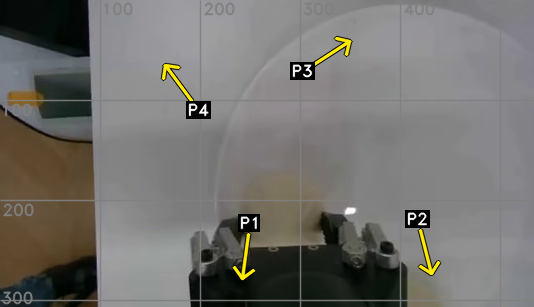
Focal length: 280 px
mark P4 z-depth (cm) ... 25
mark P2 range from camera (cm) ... 24
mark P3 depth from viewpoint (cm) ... 23
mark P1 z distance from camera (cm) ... 14
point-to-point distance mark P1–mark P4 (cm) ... 20
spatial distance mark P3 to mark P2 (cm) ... 22
